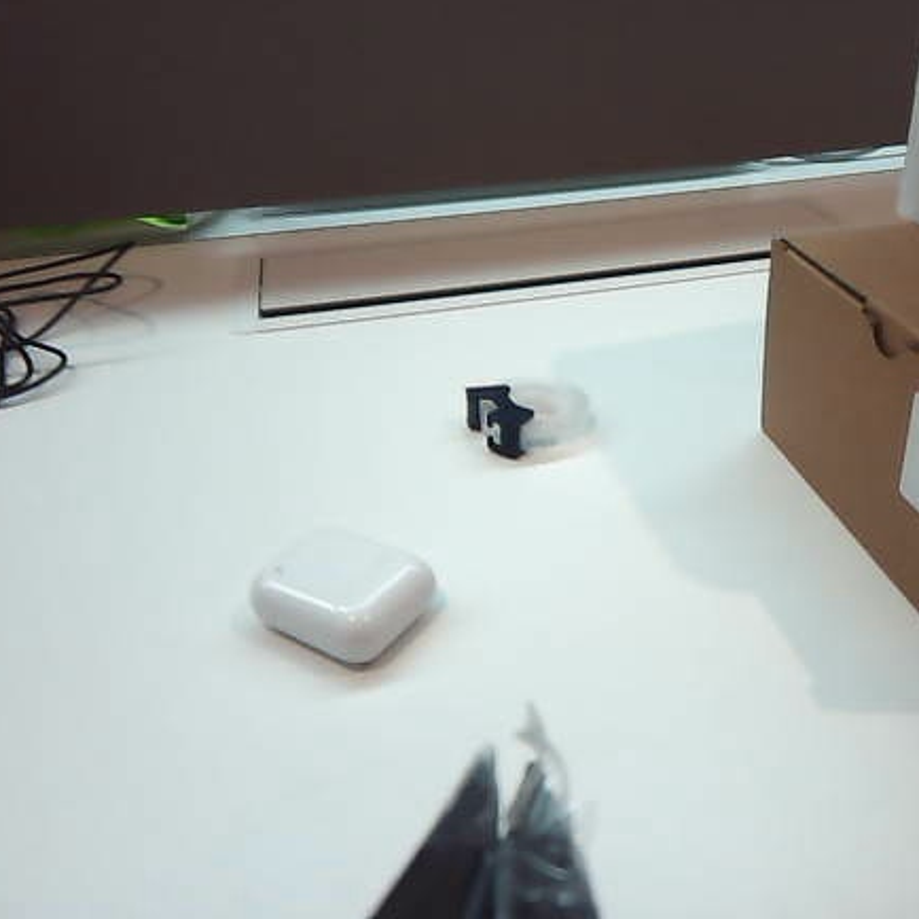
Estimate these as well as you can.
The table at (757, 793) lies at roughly 26.7 cm from the camera.
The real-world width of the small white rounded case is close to 5.3 cm.
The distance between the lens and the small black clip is 40.7 cm.
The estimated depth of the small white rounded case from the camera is 31.1 cm.
